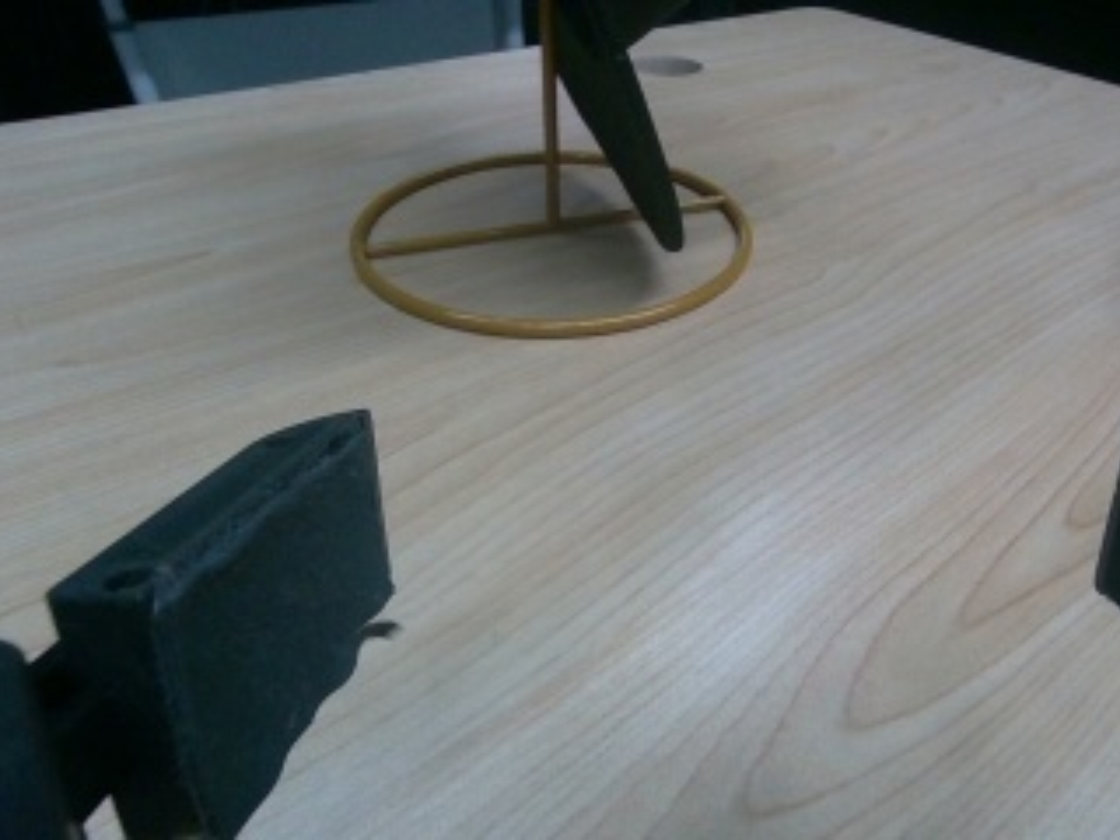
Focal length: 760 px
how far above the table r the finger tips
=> Roughly 65 mm
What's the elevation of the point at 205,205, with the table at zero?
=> Roughly 0 mm
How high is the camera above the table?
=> Roughly 143 mm
